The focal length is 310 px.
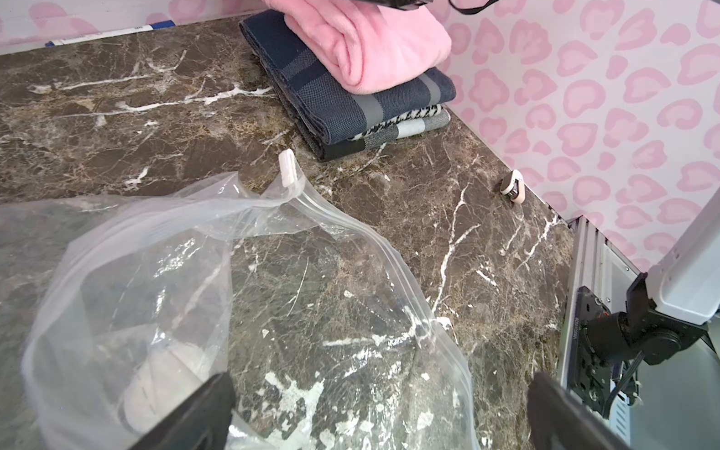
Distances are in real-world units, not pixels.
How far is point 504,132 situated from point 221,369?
67.8cm

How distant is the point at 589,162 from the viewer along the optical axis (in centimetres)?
59.8

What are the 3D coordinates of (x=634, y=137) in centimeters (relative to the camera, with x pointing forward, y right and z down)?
(53.5, 51.5, -15.3)

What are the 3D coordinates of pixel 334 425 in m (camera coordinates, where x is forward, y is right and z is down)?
(0.285, -0.022, 0.169)

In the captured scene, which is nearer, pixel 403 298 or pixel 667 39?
pixel 403 298

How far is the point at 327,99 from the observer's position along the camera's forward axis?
1.254ft

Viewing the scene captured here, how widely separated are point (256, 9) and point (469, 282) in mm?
553

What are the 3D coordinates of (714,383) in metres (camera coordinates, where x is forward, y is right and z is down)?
(0.568, 0.702, 0.292)

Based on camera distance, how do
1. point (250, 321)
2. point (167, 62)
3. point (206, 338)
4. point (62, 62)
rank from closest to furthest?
point (206, 338) → point (250, 321) → point (62, 62) → point (167, 62)

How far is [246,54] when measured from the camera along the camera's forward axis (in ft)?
1.487

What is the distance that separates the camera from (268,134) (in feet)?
1.321

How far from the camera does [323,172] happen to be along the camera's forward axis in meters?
0.412

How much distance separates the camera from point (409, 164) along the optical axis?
0.493 metres

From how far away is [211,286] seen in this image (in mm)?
295

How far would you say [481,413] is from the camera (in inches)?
13.67

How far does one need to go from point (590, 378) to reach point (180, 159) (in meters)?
0.591

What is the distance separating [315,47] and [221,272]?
0.899 feet

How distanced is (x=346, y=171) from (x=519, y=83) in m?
0.444

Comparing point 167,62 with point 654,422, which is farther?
point 654,422

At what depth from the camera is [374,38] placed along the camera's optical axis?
367 mm

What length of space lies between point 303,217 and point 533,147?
55.4 centimetres

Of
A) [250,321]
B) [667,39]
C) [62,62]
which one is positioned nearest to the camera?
[250,321]

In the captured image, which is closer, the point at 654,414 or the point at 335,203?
the point at 335,203
